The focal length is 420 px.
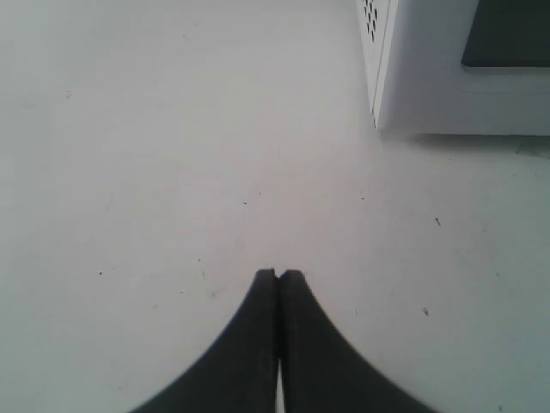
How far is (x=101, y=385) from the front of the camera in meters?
0.210

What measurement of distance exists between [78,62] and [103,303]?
1.116 feet

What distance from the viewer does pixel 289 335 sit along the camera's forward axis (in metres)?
0.084

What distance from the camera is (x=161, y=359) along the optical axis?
0.219 meters

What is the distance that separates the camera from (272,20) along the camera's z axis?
0.572 metres

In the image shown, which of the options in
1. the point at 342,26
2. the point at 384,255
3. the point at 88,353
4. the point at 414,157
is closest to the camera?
the point at 88,353

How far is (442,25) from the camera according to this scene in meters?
0.264

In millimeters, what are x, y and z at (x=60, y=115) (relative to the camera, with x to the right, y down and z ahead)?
(-200, -67, 401)

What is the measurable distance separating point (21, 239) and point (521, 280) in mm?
314

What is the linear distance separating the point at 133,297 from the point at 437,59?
243 millimetres

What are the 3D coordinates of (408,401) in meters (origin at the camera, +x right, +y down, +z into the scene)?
(0.019, 0.030, 0.061)

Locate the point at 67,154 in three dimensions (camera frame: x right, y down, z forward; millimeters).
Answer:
(-172, -27, 355)

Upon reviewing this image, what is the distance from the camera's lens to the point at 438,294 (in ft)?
0.794

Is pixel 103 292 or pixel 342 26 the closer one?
pixel 103 292

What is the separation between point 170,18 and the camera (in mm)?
585

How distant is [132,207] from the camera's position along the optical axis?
0.305 m

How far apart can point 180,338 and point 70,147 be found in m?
0.215

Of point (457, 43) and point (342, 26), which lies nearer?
point (457, 43)

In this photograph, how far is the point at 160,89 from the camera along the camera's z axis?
435mm

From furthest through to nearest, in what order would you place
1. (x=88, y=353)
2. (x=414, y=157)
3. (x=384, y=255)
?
(x=414, y=157)
(x=384, y=255)
(x=88, y=353)

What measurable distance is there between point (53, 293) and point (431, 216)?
242 millimetres
